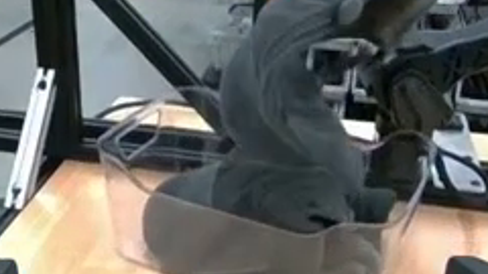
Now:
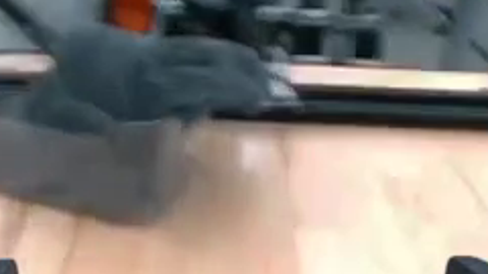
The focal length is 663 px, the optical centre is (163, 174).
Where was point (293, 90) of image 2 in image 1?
[485, 168]
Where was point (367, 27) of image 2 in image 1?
out of view
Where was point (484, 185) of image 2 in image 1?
out of view
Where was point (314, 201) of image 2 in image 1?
out of view
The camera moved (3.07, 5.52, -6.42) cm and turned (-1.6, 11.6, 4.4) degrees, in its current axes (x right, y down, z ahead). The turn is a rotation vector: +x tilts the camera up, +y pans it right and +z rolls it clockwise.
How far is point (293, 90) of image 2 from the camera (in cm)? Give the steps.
Match in image 1: (485, 168)
Lens distortion: small
Corrected for the turn = (485, 168) rotated by (1.6, -11.6, -4.4) degrees = (330, 132)
Shift in y = 132 - 90 = 42 px
Pixels from centre = 132 - 174 = -42 px
Depth = (focal length * move down - pixels from centre * move ahead) / shift = (663 * 5.52 - (-42) * (-6.42)) / 42 = (3659.76 - 269.64) / 42 = 3390.12 / 42 = 80.7 cm
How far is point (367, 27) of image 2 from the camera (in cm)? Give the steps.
Match in image 1: out of view, so can't triangulate
Depth ~ 237.0 cm
